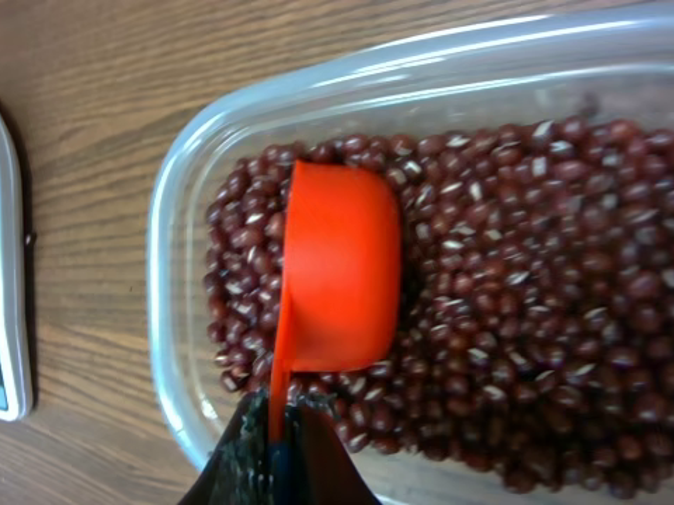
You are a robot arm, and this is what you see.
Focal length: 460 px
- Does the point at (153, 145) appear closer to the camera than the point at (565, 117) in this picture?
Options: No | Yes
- No
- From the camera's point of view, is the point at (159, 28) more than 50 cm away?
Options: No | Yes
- No
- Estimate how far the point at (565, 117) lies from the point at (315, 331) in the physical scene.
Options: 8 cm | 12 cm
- 8 cm
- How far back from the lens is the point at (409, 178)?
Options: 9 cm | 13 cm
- 13 cm
